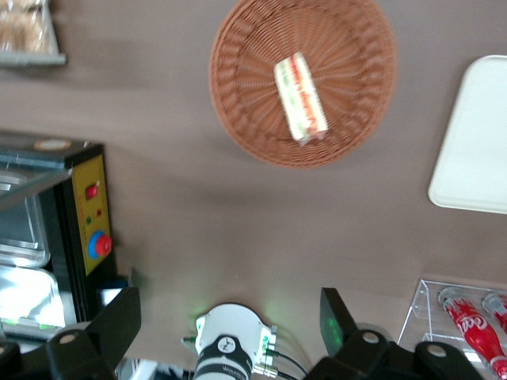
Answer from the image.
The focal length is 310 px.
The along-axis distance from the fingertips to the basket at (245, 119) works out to 421 mm.
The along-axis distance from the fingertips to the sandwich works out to 330 mm.
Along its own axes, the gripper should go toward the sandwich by 85 mm right and 147 mm up.
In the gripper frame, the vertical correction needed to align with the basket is 121 mm up.
